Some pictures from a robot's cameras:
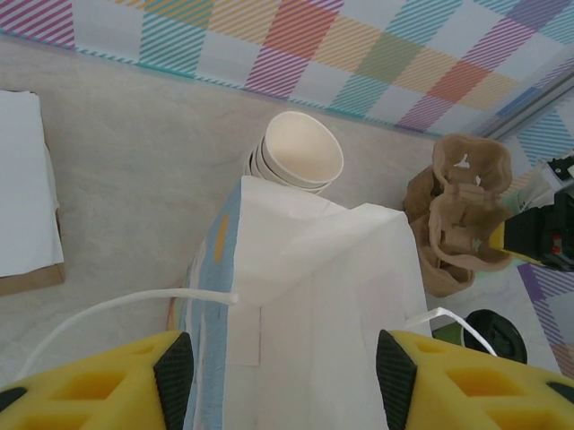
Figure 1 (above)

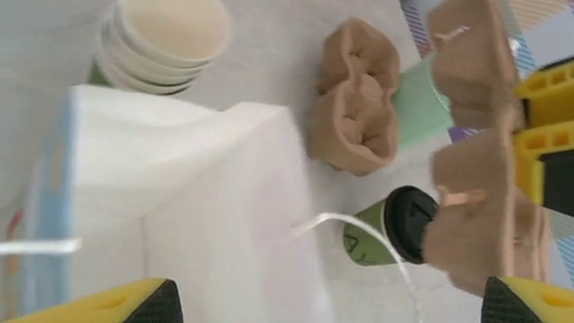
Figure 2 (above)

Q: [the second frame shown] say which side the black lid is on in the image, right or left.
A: Right.
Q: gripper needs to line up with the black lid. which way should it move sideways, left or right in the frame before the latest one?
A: Right.
